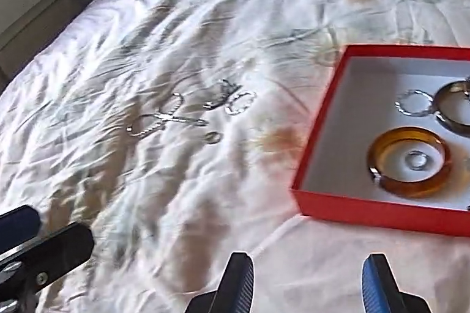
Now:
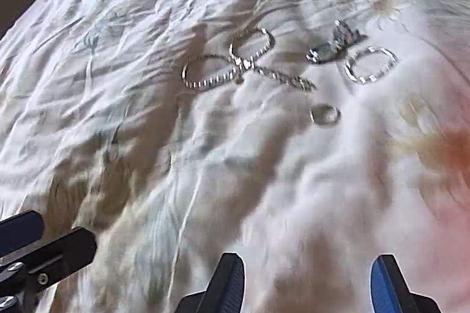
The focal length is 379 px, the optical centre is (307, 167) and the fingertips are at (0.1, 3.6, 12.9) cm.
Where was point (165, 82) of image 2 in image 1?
[118, 135]
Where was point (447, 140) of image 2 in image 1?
[278, 134]
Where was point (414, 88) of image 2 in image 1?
[260, 111]
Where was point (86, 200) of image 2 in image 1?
[74, 212]
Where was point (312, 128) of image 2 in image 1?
[206, 146]
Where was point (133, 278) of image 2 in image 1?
[106, 246]
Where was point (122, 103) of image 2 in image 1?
[91, 151]
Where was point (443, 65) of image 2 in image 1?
[280, 93]
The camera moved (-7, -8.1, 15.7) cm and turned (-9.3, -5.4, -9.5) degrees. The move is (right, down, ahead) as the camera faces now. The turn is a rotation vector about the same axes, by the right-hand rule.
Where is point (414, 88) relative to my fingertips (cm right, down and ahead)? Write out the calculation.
Same point in image 1: (260, 111)
Lens distortion: small
With the camera's turn undone = (260, 111) rotated by (9.3, 5.4, 9.5) degrees = (310, 42)
Parallax in x = 310 - 414 = -104 px
Pixels from centre = 310 - 307 = 3 px
Depth = (focal length * move right - pixels from centre * move ahead) / parallax = (379 * (-7) - 3 * 15.7) / (-104) = (-2653 - 47.1) / (-104) = -2700.1 / (-104) = 26.0 cm
Right of the camera ~ 7.7 cm
Down from the camera ~ -5.6 cm
Offset = (right, down, depth) - fingertips = (7.7, -5.6, 26.0) - (0.1, 3.6, 12.9) = (7.6, -9.2, 13.1) cm
Between the fingers? no
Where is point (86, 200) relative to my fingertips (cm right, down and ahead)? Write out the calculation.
Same point in image 1: (74, 212)
Lens distortion: large, but it mostly cancels out here
With the camera's turn undone = (74, 212) rotated by (9.3, 5.4, 9.5) degrees = (121, 116)
Parallax in y = 116 - 200 = -84 px
Pixels from centre = 116 - 167 = -51 px
Depth = (focal length * move down - pixels from centre * move ahead) / parallax = (379 * (-8.1) - (-51) * 15.7) / (-84) = (-3069.9 - (-800.7)) / (-84) = -2269.2 / (-84) = 27.0 cm
Right of the camera ~ -18.0 cm
Down from the camera ~ 2.7 cm
Offset = (right, down, depth) - fingertips = (-18.0, 2.7, 27.0) - (0.1, 3.6, 12.9) = (-18.1, -0.9, 14.1) cm
Between the fingers? no
